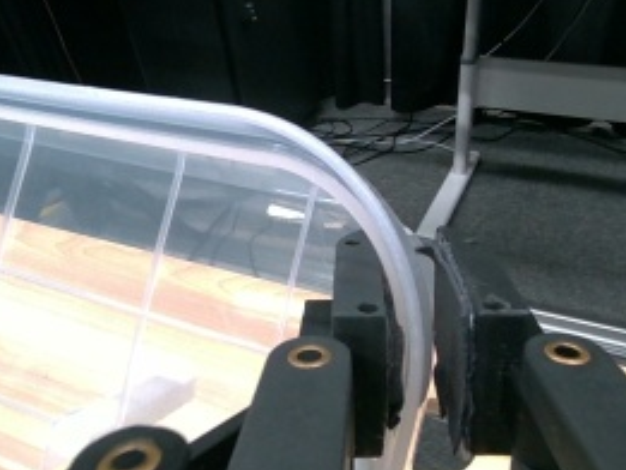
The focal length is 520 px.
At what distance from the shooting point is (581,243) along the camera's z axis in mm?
1361

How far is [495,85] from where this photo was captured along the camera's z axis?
4.748 feet

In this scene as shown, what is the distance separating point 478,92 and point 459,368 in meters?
1.540

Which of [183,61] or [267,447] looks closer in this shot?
[267,447]

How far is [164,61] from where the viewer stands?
5.140 feet

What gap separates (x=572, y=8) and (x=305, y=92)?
940 millimetres

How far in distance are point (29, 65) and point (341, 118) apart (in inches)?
43.11

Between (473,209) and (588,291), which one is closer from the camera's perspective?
(588,291)

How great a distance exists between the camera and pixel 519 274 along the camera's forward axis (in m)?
1.305

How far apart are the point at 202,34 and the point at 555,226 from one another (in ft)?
3.678

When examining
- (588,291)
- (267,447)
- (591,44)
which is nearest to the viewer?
(267,447)

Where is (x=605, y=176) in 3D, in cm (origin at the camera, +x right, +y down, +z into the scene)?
(93.9, -18.9, 157.9)

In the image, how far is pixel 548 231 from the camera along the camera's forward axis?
1411 mm

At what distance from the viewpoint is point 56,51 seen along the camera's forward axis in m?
1.377

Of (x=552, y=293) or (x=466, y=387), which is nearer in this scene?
(x=466, y=387)

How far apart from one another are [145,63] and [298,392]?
5.552 ft

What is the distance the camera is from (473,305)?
0.078 meters

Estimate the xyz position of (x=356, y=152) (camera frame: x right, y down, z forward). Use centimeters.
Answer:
(16.0, -29.7, 186.6)

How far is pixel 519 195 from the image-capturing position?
5.093 feet

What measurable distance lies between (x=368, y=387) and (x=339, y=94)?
83.36 inches

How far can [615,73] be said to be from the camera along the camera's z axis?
1296mm

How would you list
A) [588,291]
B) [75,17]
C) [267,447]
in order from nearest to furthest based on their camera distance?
[267,447] → [588,291] → [75,17]

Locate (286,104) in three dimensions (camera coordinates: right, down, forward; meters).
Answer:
(-0.087, -0.459, 1.849)
